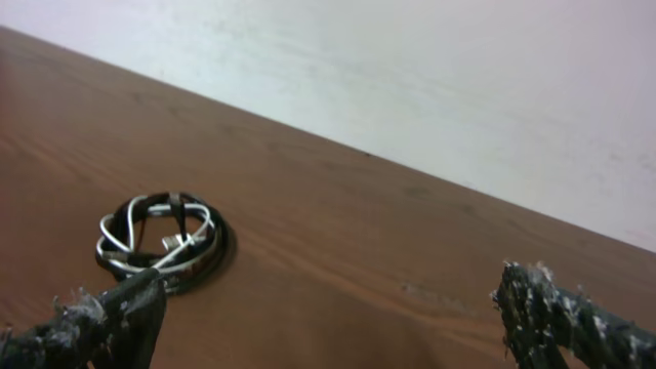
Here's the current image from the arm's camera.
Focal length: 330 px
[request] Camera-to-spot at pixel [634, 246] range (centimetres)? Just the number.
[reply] 54.3
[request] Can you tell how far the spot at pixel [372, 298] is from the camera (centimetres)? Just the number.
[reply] 32.7
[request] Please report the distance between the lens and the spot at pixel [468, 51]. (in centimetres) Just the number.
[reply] 50.5
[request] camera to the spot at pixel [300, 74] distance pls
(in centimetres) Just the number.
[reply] 60.2
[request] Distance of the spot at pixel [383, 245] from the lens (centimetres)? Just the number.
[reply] 40.1
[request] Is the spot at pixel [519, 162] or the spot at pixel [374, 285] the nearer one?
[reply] spot at pixel [374, 285]
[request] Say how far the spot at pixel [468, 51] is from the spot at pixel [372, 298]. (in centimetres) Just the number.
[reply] 40.0
